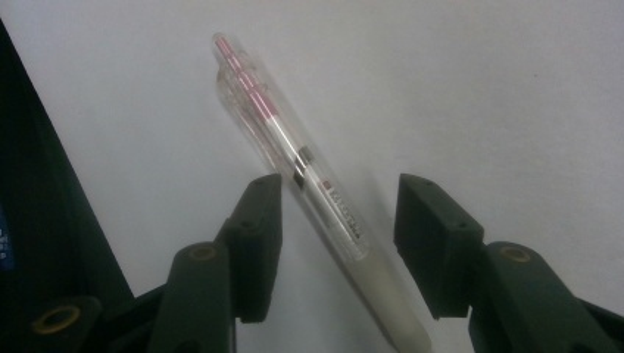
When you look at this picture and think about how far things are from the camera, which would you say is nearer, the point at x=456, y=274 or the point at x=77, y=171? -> the point at x=456, y=274
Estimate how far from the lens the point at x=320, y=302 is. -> 11.9 cm
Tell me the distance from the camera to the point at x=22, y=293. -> 11.6 cm
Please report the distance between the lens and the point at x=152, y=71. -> 12.5 cm
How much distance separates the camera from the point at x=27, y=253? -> 12.1 cm
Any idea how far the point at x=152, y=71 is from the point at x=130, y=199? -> 5.1 cm
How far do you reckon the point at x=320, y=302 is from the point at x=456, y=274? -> 6.2 cm
